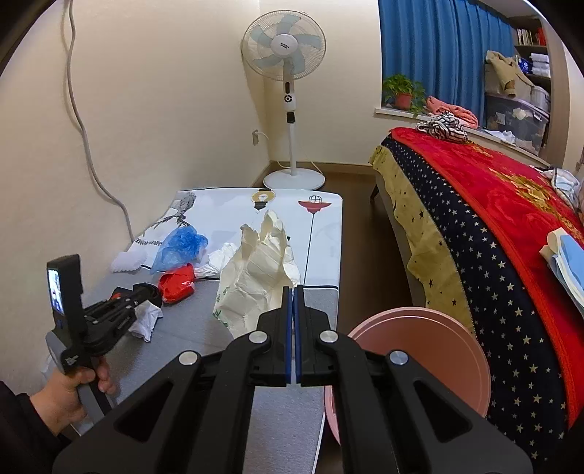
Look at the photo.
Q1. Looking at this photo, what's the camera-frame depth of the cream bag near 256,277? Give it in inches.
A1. Approx. 6.1 in

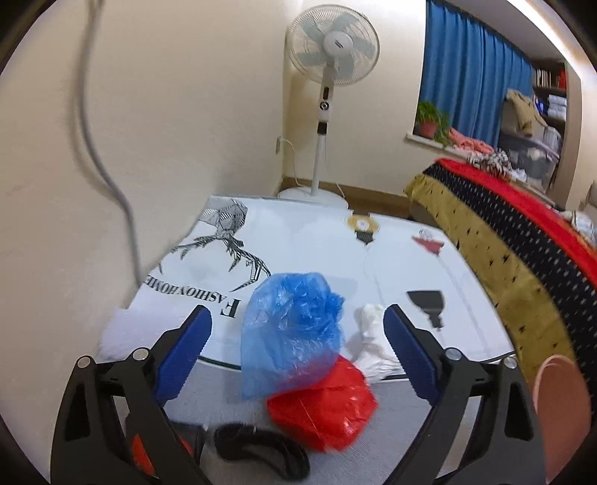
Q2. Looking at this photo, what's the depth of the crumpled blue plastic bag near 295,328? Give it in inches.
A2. Approx. 6.2 in

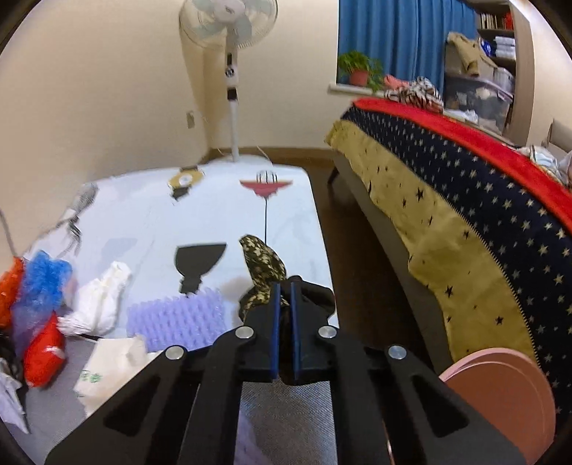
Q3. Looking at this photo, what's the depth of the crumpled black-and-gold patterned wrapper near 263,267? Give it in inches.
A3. Approx. 5.5 in

